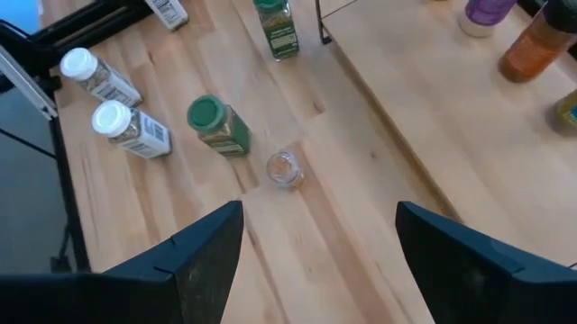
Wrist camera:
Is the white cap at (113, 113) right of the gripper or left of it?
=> Left.
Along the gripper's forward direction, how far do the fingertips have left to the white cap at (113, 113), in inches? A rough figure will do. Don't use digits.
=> Ten inches.
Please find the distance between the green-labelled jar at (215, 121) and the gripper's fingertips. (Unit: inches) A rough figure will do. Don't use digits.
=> Ten inches.
